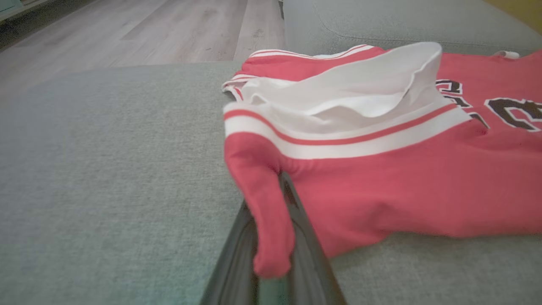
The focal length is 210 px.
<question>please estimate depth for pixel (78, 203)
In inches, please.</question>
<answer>4.5 in</answer>
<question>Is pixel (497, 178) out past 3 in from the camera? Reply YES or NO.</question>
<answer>YES</answer>
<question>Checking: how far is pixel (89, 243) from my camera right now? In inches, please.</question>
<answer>3.9 in</answer>
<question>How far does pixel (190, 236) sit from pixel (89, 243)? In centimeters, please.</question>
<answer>5.1 cm</answer>
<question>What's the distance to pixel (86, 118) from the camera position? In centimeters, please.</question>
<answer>17.0 cm</answer>
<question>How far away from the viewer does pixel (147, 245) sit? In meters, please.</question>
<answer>0.098 m</answer>
